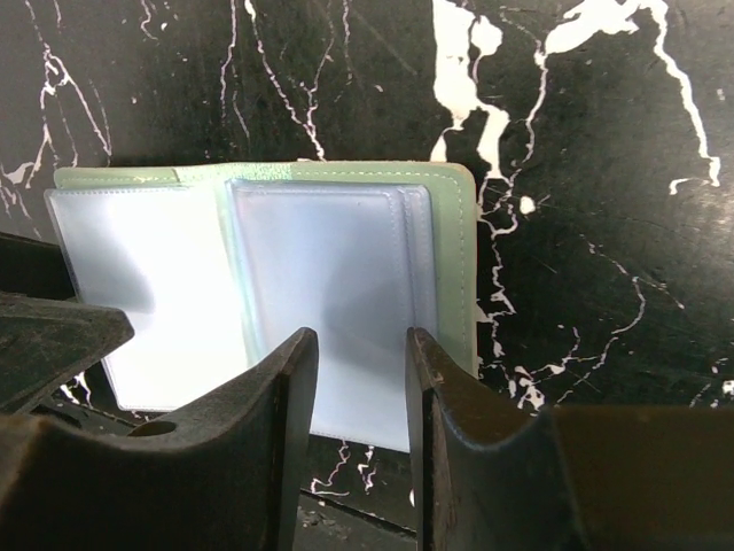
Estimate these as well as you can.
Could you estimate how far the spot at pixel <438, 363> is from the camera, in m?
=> Maybe 0.111 metres.
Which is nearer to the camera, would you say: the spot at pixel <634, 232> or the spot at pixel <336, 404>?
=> The spot at pixel <634, 232>, by the look of it.
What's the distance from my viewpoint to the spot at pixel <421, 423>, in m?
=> About 0.102 metres from the camera.
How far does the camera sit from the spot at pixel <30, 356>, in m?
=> That's 0.153 metres.
